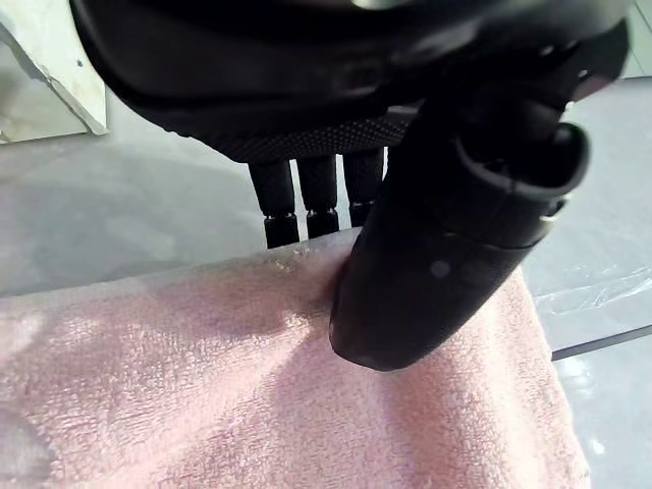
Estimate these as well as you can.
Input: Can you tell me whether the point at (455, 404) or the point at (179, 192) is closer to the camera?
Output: Going with the point at (455, 404).
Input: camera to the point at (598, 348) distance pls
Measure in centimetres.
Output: Approximately 22.9 cm.
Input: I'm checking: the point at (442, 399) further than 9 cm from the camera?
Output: yes
